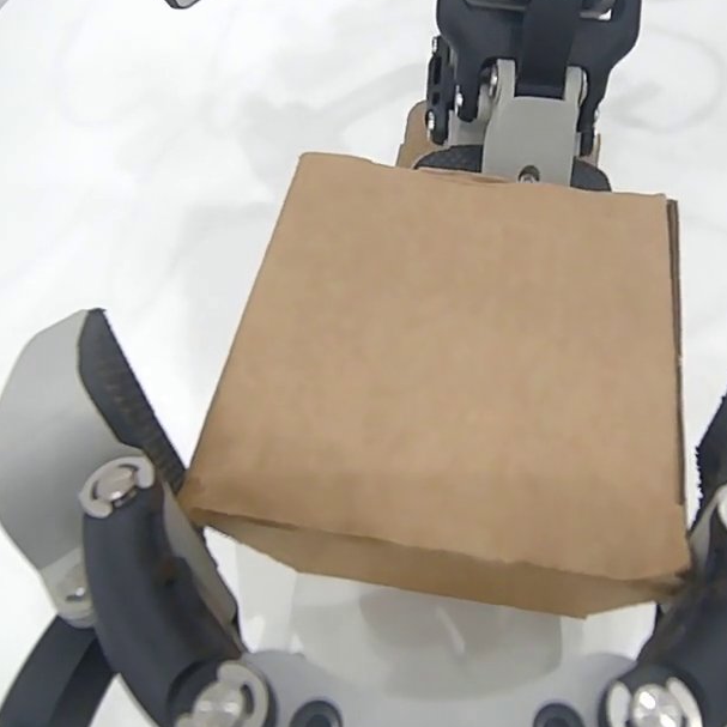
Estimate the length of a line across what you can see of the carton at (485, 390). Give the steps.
Real size ≈ 8.0 cm
Endpoints: (227, 357), (680, 415)
Apparent size = √((680 - 227)² + (415 - 357)²) = 457 px
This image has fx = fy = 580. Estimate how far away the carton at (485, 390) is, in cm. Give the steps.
Distance = focal length × real size / apparent size = 580 × 8.0 / 457 = 10.2 cm
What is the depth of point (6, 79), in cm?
26.4
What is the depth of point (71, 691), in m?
0.071
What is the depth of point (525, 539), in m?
0.086
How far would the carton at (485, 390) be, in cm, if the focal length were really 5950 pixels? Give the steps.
Distance = focal length × real size / apparent size = 5950 × 8.0 / 457 = 104.2 cm
